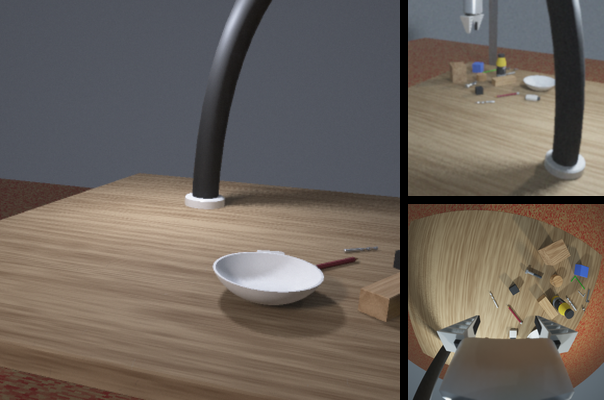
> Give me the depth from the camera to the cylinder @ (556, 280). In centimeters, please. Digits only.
31.6
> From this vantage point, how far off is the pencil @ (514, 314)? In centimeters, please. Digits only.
39.3
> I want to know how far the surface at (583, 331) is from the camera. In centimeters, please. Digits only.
152.2
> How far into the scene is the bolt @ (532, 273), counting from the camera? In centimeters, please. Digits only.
32.7
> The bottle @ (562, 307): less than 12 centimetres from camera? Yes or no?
No.
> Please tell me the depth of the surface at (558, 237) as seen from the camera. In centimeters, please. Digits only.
28.0
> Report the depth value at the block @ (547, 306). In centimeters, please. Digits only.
35.3
